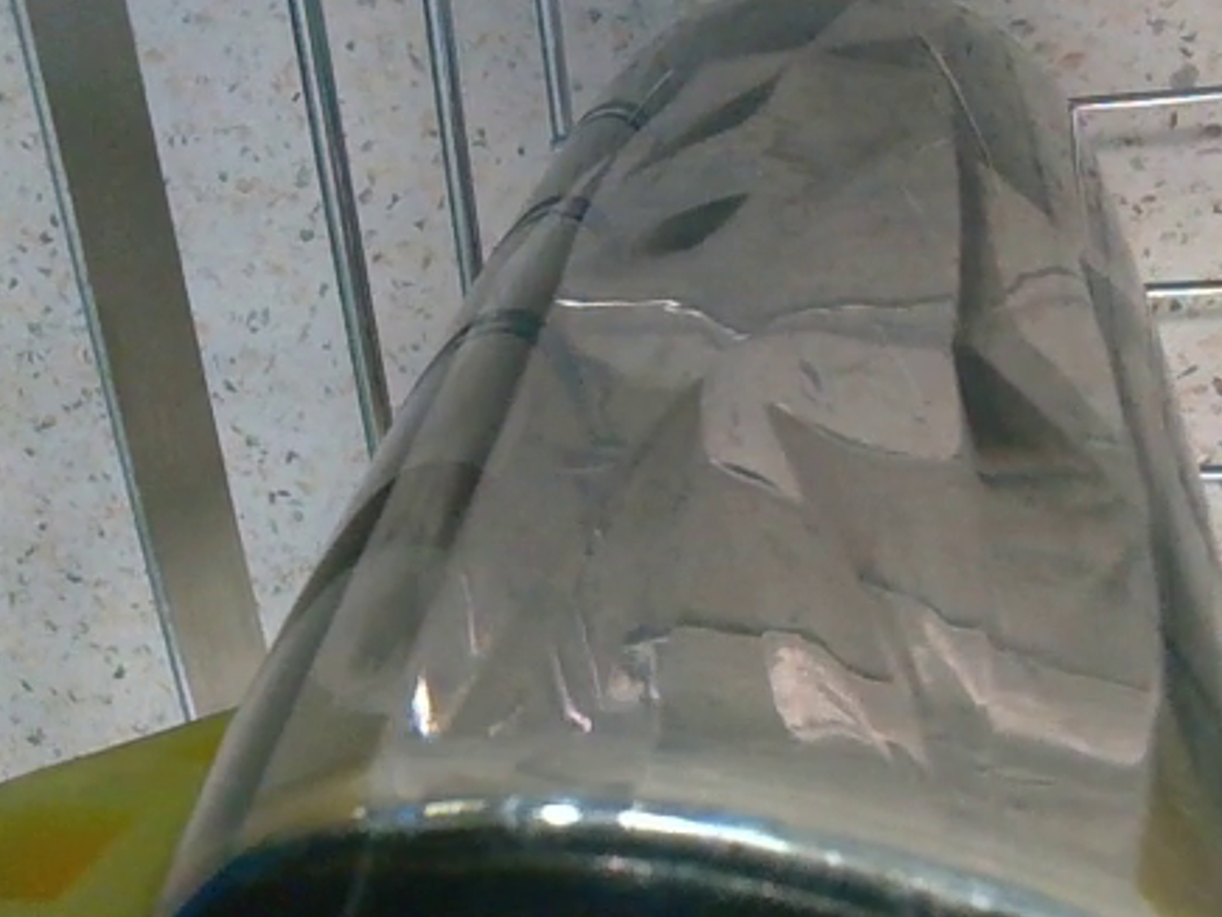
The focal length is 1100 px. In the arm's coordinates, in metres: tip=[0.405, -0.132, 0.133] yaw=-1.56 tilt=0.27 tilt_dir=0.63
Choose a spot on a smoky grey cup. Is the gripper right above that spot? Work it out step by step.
Smoky grey cup: at (802, 475)
Spot straight below the gripper: (837, 384)
Gap right in the picture ~ 0.007 m (as if seen from straight overhead; perspective puts the point's pixel left of the landing spot)
Gap up in the picture ~ 0.031 m (as if seen from straight overhead; perspective puts the point's pixel below the landing spot)
Picture right, in the arm's axes = (cos(yaw), sin(yaw)) = (cos(-1.56), sin(-1.56)) = (0.011, -1.000)
Picture up, in the arm's axes = (-sin(yaw), cos(yaw)) = (1.000, 0.011)
Move = gap right * picture right + gap up * picture up = 0.007 * (0.011, -1.000) + 0.031 * (1.000, 0.011) = (0.031, -0.007) m
New position = tip + move = (0.405, -0.132) + (0.031, -0.007) = (0.436, -0.139) m
Length of the move = sqrt(0.031**2 + (-0.007)**2) = 0.032 m
Lined up (within 0.02 m)? 0.032 >= 0.02, so no
